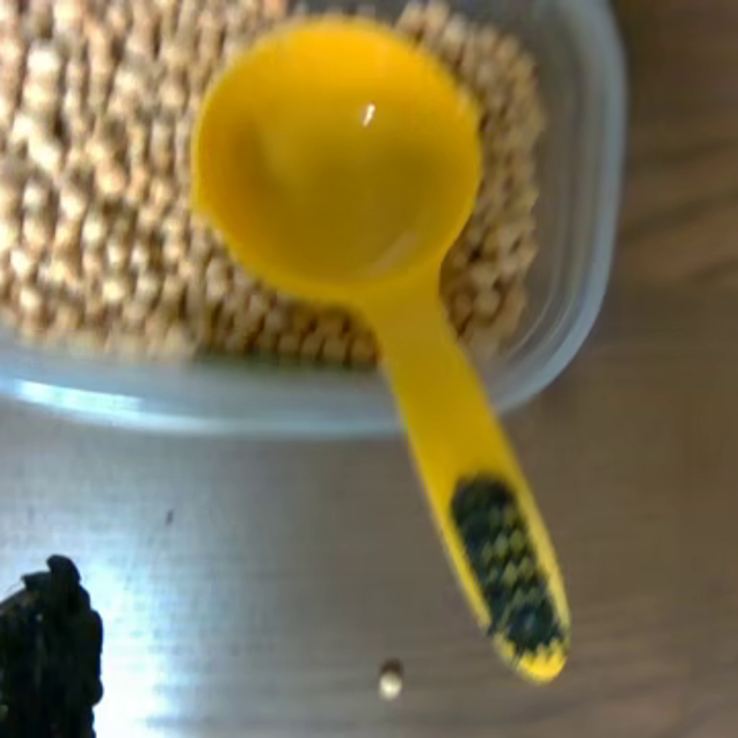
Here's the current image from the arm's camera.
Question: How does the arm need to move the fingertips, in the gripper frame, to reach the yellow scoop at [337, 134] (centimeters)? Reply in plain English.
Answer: 1.6 cm to the left, 5.5 cm up and 10.1 cm forward from the fingertips.

